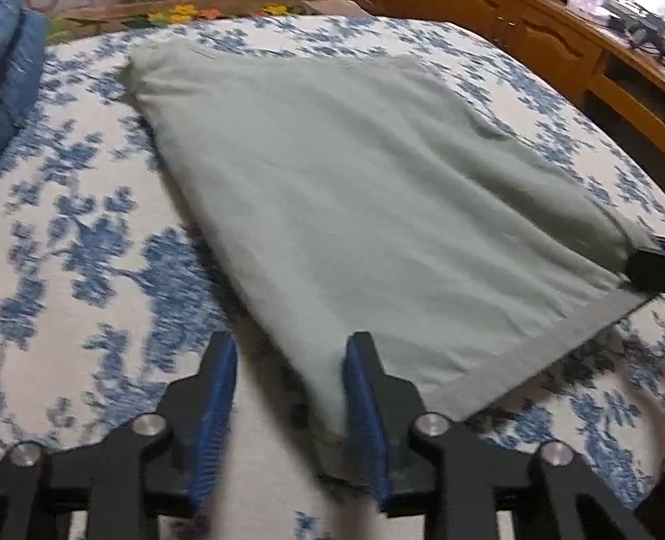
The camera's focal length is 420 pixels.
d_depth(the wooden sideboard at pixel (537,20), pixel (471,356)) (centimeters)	95.8
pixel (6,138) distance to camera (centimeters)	19.0
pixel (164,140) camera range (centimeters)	20.6
